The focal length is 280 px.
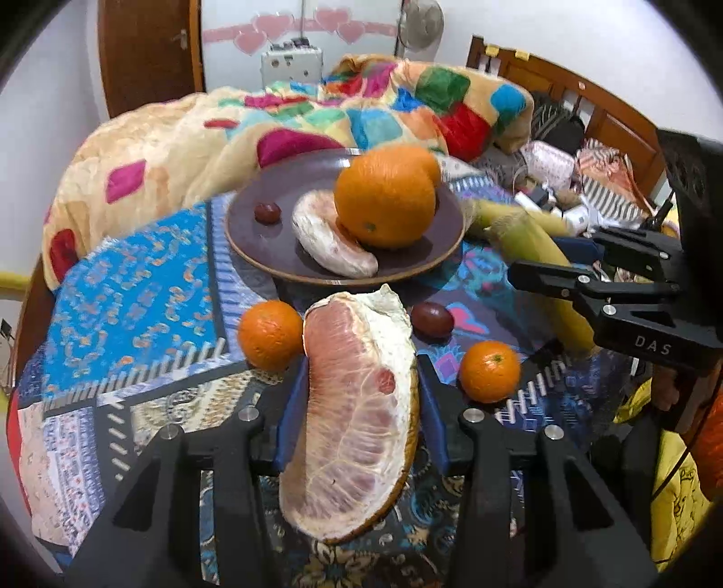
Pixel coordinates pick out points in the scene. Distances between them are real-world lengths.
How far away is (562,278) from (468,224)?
100 millimetres

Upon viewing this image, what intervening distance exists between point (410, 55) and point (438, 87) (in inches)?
56.09

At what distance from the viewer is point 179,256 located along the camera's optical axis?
19.5cm

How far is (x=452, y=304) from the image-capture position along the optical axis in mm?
177

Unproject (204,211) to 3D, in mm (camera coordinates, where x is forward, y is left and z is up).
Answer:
(237, 157, 80)

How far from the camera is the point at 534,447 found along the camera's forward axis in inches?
2.38

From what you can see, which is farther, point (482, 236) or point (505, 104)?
point (505, 104)

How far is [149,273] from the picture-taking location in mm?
180

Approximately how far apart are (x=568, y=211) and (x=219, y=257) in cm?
81.4

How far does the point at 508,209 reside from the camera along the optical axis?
0.212 meters

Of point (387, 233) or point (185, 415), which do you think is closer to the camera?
point (185, 415)

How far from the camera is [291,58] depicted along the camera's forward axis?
112.8 centimetres

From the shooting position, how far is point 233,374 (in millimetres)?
139

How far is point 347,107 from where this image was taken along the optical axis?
20.23 inches

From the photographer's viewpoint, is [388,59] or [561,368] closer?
[561,368]

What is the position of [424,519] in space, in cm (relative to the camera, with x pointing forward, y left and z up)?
(9.4, -2.9, -10.5)

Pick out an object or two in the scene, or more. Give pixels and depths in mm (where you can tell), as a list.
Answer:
- dark plum (268, 213): 208 mm
- peeled pomelo wedge (357, 407): 97 mm
- brown plate (262, 235): 201 mm
- wooden headboard (588, 95)

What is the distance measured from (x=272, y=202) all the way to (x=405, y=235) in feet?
0.373
